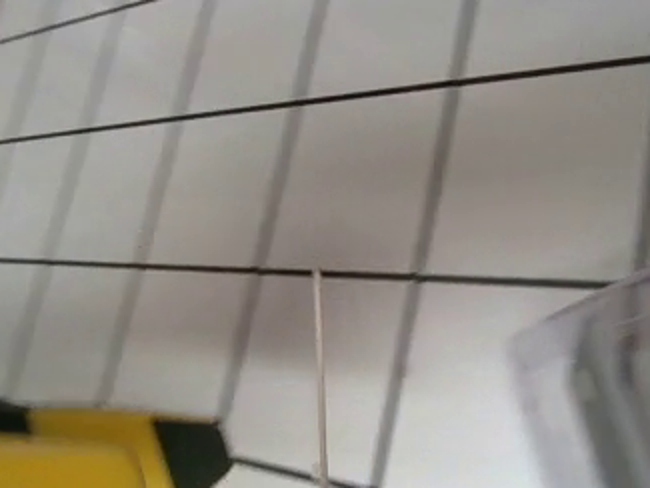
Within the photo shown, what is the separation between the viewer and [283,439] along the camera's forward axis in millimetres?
381

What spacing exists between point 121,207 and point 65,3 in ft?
0.77

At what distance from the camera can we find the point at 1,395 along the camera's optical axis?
1.737 feet

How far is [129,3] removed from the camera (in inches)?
23.59

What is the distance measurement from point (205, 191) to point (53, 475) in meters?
0.35

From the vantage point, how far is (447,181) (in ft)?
1.24

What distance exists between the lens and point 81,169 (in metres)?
0.56

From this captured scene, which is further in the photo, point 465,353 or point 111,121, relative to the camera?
point 111,121

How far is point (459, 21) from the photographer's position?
1.333 ft

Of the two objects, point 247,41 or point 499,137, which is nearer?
point 499,137

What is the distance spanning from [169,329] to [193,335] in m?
0.02

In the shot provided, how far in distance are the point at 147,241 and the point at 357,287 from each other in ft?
0.55

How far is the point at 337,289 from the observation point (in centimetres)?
39.3

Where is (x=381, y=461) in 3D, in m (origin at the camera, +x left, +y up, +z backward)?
(-0.025, -0.097, -0.346)

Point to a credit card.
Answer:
[317, 397]

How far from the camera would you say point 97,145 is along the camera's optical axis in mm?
560

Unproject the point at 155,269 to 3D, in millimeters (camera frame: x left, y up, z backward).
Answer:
(104, -16, -483)

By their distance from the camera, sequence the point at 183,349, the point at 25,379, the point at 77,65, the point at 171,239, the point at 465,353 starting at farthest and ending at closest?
the point at 77,65 > the point at 25,379 > the point at 171,239 > the point at 183,349 > the point at 465,353
